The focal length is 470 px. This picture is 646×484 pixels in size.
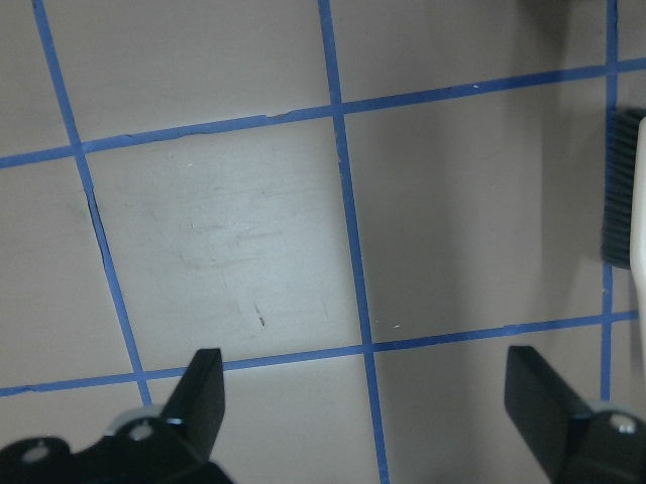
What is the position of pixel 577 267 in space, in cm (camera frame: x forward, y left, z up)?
(45.4, -23.8, -2.6)

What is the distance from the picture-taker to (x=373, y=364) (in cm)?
48.3

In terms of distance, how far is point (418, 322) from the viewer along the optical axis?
18.51 inches

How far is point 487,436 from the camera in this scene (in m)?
0.505

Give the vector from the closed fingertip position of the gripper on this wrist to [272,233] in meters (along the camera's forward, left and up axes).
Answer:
(0.287, 0.067, 0.045)

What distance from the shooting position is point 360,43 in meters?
0.402

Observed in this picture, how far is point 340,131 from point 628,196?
0.270 metres

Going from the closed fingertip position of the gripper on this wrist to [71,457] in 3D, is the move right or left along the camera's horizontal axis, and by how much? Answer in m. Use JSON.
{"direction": "left", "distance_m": 0.065}

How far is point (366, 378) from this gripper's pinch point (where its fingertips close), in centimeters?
34.5

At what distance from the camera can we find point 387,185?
0.434 meters

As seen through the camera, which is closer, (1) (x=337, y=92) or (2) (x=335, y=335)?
(1) (x=337, y=92)

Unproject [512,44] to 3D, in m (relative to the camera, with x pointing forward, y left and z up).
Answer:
(0.401, -0.154, 0.167)

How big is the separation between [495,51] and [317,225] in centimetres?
21.6

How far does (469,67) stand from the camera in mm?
406

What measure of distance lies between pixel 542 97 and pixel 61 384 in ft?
1.799

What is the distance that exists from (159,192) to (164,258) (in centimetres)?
6.5

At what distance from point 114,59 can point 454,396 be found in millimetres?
457

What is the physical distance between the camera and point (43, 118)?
41.9 centimetres

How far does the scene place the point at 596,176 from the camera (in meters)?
0.431

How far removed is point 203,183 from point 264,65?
119 mm

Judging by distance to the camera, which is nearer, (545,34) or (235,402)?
(545,34)

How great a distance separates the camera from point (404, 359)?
48.1cm

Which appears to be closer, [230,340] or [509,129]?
[509,129]

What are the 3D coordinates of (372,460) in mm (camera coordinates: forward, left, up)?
(514, -46, -240)

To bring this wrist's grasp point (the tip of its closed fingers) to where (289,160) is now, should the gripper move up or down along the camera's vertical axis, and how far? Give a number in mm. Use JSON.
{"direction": "up", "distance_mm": 111}

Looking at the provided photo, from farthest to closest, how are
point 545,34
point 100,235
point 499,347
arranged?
point 499,347, point 100,235, point 545,34

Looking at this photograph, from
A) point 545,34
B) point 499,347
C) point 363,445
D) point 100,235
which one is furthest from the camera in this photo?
point 363,445
